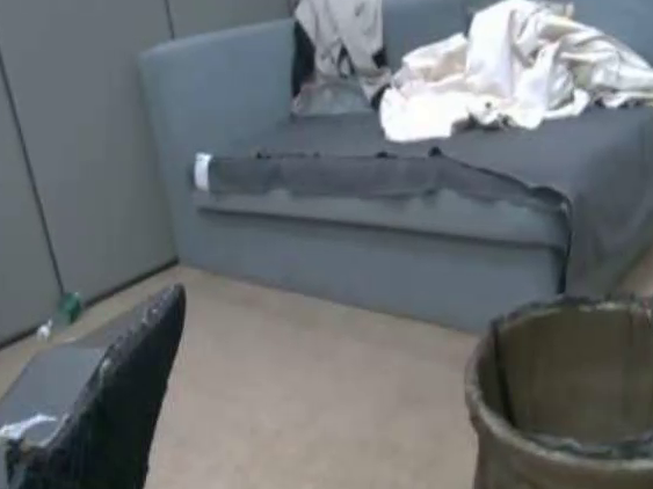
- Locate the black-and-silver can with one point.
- Not in this picture.
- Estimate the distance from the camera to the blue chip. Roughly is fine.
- Not found.
- Where in the image can you see the trash can?
- (599, 487)
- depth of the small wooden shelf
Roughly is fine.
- Not visible.
- If you stretched a string from the point at (612, 106) straight to the point at (296, 134), how long would it be? Roughly is fine.
- Approximately 0.9 meters.
- Under 0.81 meters from the camera, the point at (306, 301)? Return a boolean.
- False
